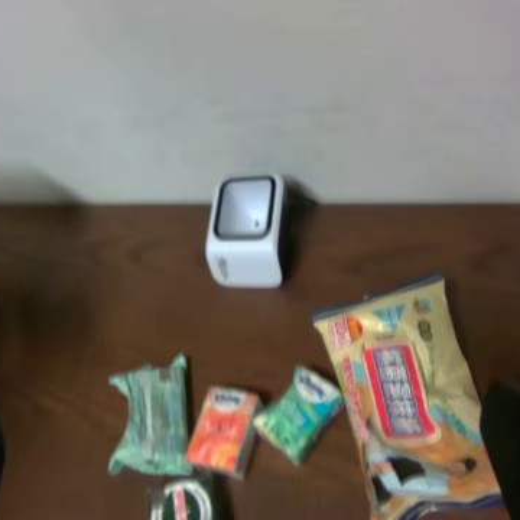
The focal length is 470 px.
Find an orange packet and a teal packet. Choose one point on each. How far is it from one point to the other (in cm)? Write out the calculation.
Orange packet: pixel (223, 435), depth ≈ 42.5 cm
Teal packet: pixel (149, 452), depth ≈ 43.4 cm
Gap across the image ≈ 7.1 cm
Depth gap = 43.4 - 42.5 = 0.9 cm
Straight-line distance = √(gap across the image² + depth gap²) = √(7.1² + 0.9²) = 7.2 cm
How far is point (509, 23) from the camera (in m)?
0.404
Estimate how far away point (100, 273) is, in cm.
67.2
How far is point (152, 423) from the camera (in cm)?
45.1
